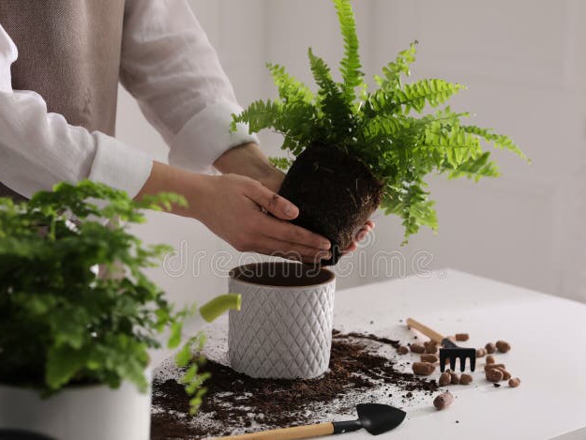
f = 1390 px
**Planning a pinch grasp: is the textured white planter near (281, 320) narrower than the 0.2m finger gap?**
Yep.

**Need depth of the textured white planter near (281, 320) from the camera. In metres, please. Leave out the unit.**
1.47

